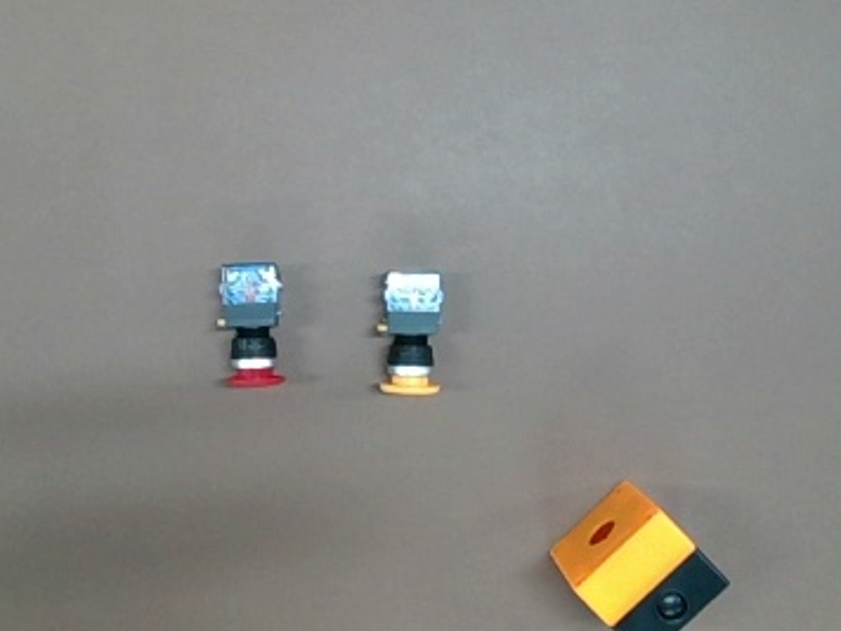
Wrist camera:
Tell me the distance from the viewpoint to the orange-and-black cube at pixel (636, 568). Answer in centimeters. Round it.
Depth: 54 cm.
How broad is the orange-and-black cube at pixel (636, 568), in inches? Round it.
Just about 4 in.
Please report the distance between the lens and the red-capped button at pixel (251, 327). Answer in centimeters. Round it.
About 57 cm from the camera.
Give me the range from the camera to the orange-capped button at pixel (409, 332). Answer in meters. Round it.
About 0.57 m from the camera.
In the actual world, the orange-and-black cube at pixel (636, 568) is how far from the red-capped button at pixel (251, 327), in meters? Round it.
It comes to 0.27 m.
